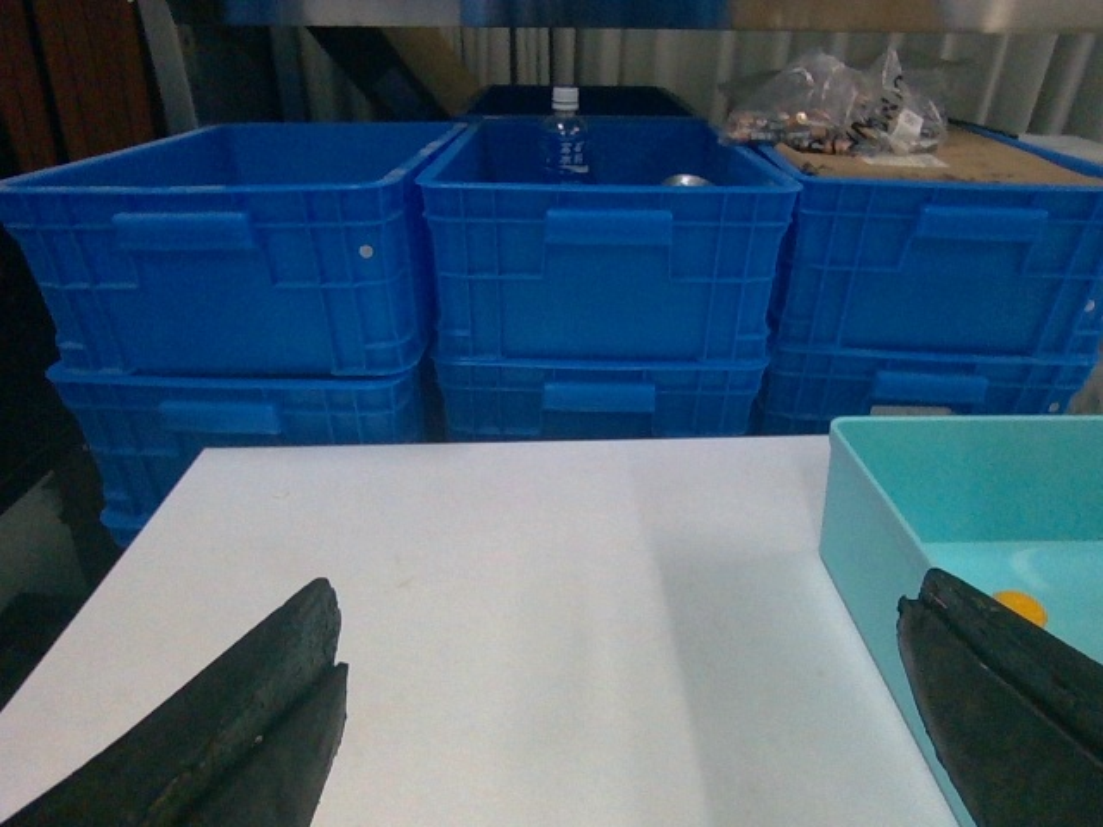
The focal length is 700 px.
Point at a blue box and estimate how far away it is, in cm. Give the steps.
Location: (259, 248)
Endpoints: (23, 249), (426, 249)
Span in the image = 426 - 23 = 403 px
Real span: about 30.7 cm
Distance from the camera = focal length * real span / span in the image = 700 * 30.7 / 403 = 53.3 cm
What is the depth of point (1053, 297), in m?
0.627
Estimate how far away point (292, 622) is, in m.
0.087
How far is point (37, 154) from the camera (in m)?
0.809
